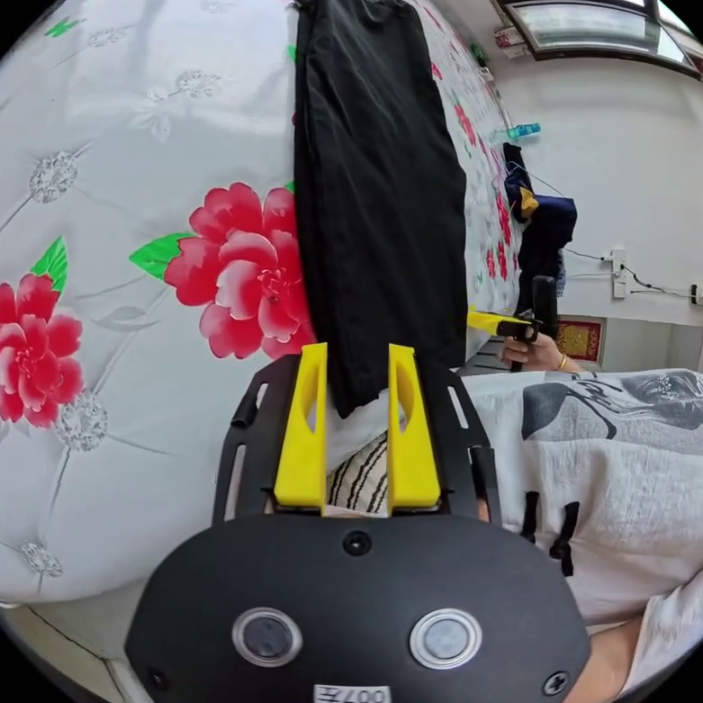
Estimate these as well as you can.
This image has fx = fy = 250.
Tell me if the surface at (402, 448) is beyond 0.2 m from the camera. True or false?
false
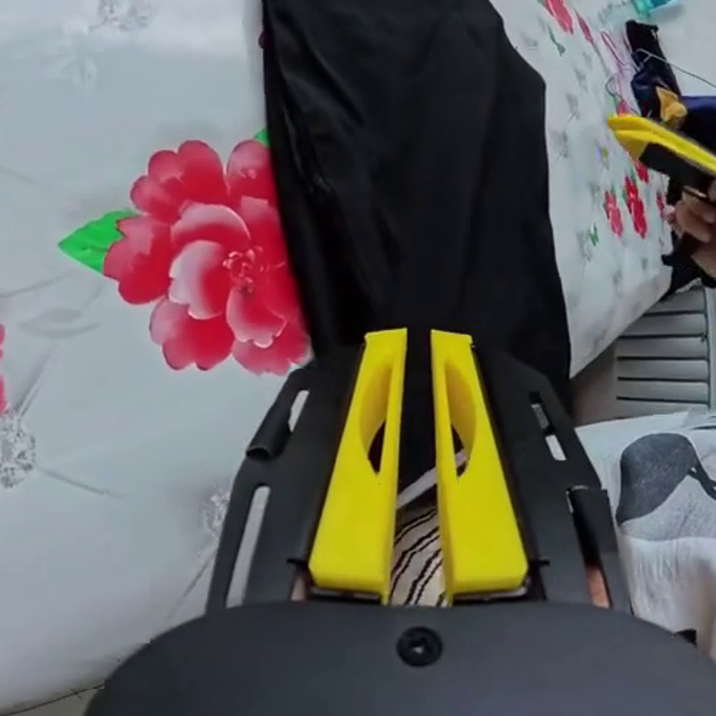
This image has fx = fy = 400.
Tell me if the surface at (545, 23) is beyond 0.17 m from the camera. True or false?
true
